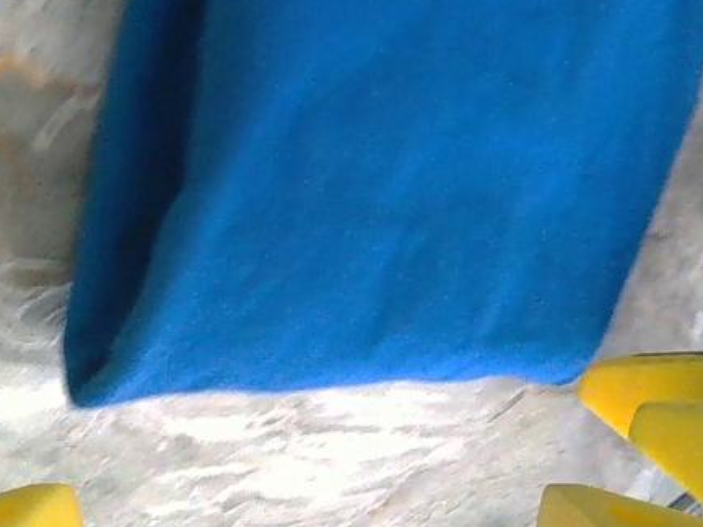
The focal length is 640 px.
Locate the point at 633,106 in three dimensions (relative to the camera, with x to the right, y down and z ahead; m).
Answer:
(0.096, -0.053, 0.226)

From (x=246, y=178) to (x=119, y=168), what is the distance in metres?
0.024

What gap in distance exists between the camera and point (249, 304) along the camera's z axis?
0.136 m

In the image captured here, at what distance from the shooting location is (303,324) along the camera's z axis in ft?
0.486

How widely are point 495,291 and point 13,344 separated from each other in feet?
0.450

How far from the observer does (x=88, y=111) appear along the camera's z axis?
114 mm

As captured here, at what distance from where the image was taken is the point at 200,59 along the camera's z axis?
12.1cm

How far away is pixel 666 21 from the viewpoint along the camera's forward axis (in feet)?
0.734

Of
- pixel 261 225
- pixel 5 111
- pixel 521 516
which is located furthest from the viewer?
pixel 521 516

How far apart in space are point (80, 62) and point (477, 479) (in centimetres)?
24.6

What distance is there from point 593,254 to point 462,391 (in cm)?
7.0

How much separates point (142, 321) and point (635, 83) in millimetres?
183

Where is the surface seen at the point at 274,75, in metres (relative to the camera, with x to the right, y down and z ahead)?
(-0.015, -0.036, 0.122)

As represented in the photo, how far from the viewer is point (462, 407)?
10.05 inches

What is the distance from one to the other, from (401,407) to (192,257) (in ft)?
0.405

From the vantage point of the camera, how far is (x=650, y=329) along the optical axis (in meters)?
0.383

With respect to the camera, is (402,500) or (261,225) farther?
(402,500)

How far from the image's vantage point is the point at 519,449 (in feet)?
1.018

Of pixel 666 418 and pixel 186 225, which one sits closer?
pixel 186 225

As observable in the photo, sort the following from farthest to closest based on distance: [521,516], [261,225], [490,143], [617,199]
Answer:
1. [521,516]
2. [617,199]
3. [490,143]
4. [261,225]

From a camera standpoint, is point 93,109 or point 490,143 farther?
point 490,143

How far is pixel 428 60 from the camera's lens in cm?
14.9

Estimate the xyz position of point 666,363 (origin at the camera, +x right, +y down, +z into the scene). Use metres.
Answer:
(0.135, 0.043, 0.284)
